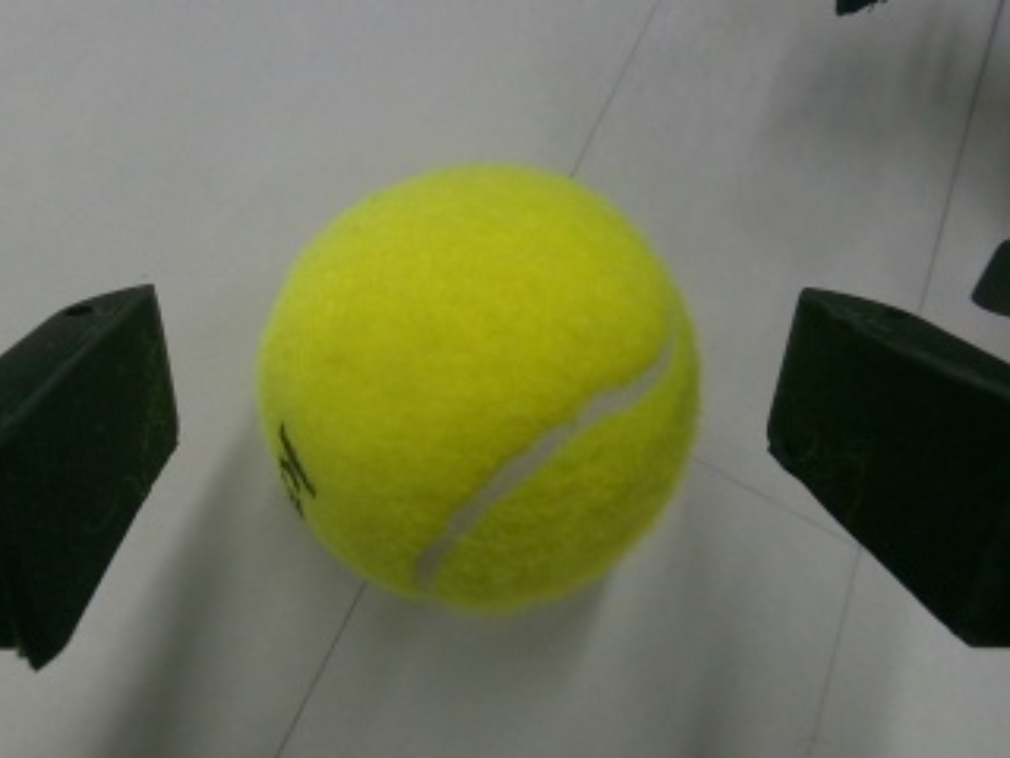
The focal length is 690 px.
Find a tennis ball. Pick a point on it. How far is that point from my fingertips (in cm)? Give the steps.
Where the fingertips would meet: at (459, 349), depth ≈ 10.8 cm
Tennis ball: at (478, 386), depth ≈ 7.7 cm
Ahead = object depth - fingertip depth = 7.7 - 10.8 = -3.1 cm
Right of the fingertips ≈ 0.1 cm
Down from the fingertips ≈ 0.5 cm
Total distance = √(ahead² + right² + down²) = √((-3.1)² + 0.1² + 0.5²) = 3.1 cm
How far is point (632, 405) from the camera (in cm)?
8.2
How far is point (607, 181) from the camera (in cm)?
16.6
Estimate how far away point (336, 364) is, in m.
0.081
